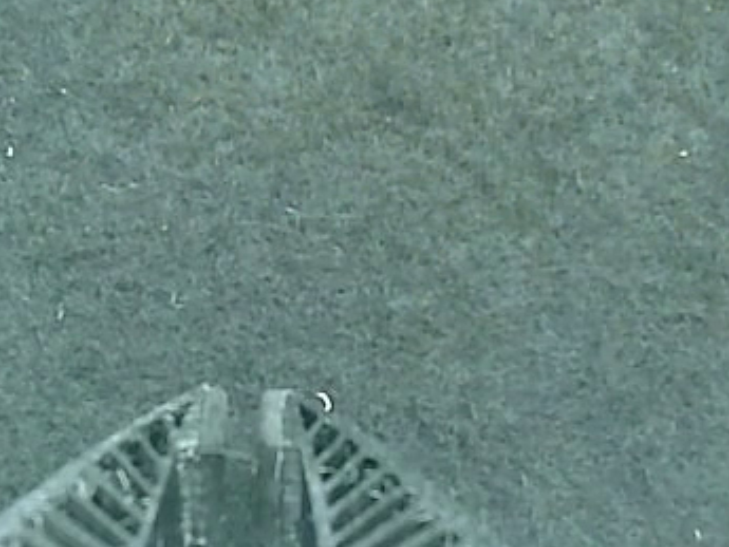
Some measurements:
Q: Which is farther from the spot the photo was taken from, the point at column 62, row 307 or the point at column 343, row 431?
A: the point at column 62, row 307
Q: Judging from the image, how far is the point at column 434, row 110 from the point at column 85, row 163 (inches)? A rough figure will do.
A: 2 in
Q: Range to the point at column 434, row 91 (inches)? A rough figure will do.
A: 6 in
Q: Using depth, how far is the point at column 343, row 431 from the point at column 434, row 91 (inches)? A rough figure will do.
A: 2 in
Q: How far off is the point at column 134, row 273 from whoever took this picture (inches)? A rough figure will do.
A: 6 in
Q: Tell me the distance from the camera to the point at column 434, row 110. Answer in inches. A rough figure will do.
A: 6 in
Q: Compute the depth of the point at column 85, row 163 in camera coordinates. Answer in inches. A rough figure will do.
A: 6 in
